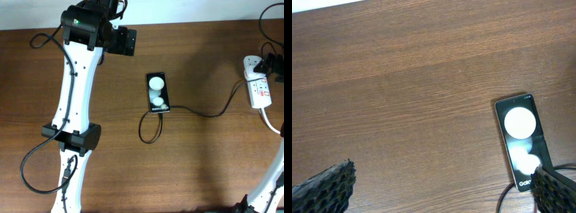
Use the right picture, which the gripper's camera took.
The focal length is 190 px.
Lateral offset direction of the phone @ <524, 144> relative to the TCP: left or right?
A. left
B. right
B

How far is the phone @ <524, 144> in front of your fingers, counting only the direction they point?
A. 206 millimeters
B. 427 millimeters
A

